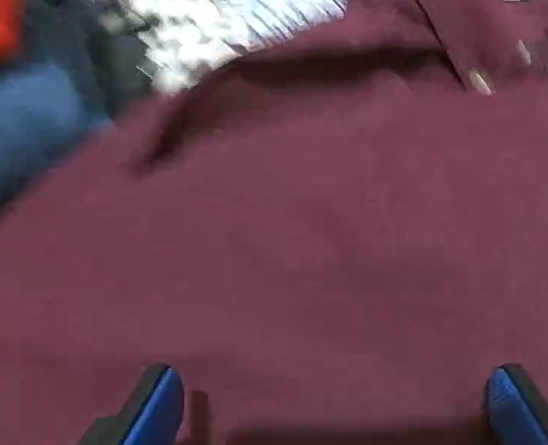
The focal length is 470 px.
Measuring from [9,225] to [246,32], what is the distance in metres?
0.17

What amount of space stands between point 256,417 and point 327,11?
0.21 meters

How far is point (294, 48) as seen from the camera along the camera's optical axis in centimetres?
18.4

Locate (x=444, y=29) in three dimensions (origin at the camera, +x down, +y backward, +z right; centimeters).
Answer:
(-8.9, -18.8, 7.5)

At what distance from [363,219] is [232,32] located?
0.528 ft

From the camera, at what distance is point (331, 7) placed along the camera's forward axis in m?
0.24

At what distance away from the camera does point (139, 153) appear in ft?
0.58

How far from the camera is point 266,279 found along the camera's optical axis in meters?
0.15

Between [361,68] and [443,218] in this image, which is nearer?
[443,218]

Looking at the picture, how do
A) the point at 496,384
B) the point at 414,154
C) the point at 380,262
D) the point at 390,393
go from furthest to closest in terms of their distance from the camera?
1. the point at 414,154
2. the point at 380,262
3. the point at 390,393
4. the point at 496,384

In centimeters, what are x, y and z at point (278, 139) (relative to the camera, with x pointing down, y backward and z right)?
(-3.3, -18.1, 0.1)

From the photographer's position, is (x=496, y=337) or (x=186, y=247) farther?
(x=186, y=247)

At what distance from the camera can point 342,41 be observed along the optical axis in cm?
18.5

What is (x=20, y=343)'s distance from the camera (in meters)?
0.14

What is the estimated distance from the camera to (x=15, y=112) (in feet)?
0.54

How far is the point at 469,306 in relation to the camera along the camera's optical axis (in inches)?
5.20

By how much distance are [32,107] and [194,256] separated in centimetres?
9.4

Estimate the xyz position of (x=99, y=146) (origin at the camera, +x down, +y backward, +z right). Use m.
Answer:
(-0.032, -0.181, -0.072)

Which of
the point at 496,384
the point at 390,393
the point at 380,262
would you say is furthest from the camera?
the point at 380,262

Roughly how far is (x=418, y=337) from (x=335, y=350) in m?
0.03

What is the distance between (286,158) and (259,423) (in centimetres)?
9.6

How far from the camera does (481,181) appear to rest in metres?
0.16
